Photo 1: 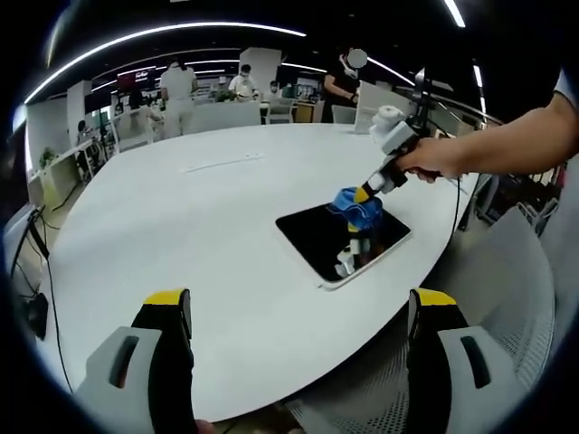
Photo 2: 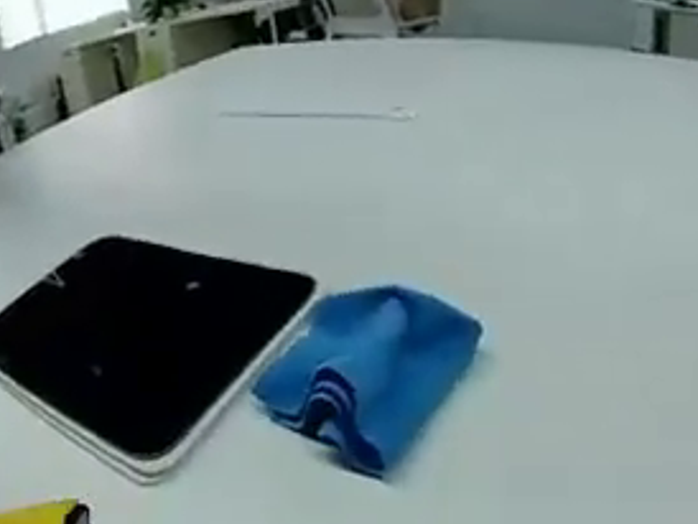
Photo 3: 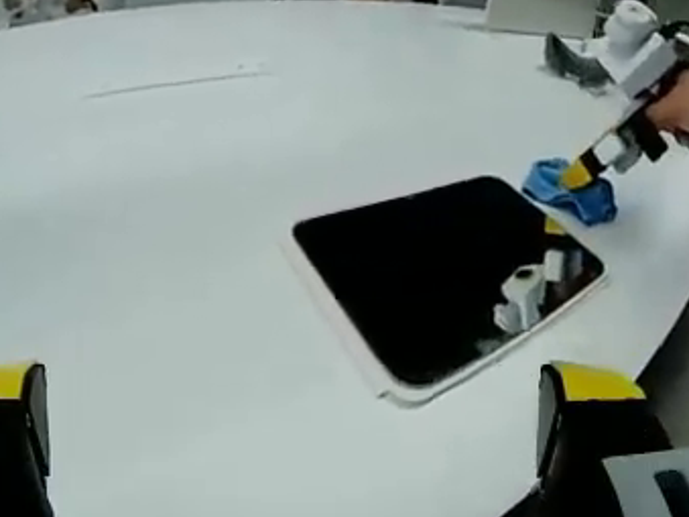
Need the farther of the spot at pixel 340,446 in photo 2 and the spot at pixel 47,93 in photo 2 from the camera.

The spot at pixel 47,93 in photo 2

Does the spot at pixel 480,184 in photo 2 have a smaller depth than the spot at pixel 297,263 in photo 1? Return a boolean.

False

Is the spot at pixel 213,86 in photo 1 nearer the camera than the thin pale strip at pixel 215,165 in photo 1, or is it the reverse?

The thin pale strip at pixel 215,165 in photo 1

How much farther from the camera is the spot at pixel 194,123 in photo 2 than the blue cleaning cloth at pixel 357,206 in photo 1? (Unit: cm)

33.3 centimetres

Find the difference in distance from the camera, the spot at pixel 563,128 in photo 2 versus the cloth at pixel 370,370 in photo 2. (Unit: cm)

30.3 centimetres

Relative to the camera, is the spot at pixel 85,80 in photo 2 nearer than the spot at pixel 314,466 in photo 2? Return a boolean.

False

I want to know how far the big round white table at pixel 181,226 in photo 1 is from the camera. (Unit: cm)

32.0 centimetres

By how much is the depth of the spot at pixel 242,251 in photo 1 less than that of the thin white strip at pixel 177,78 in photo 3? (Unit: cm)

26.9 centimetres

